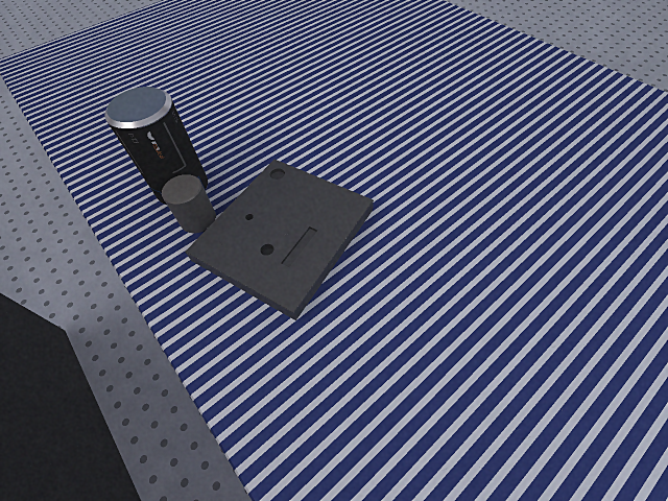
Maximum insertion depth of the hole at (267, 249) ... 0.9 cm
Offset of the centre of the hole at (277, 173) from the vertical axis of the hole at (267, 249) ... 11.1 cm
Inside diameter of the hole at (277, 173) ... 1.8 cm
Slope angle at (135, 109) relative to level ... 0°
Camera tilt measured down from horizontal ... 56°
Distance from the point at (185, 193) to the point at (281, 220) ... 10.4 cm
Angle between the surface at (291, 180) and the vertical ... 90°
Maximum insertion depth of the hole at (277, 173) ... 0.5 cm
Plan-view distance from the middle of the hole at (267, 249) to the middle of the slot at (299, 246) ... 3.5 cm
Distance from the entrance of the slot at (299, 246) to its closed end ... 0.4 cm
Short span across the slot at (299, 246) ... 1.1 cm
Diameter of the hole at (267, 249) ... 1.5 cm
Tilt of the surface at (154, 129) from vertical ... 0°
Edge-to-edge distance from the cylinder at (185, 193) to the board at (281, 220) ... 1.2 cm
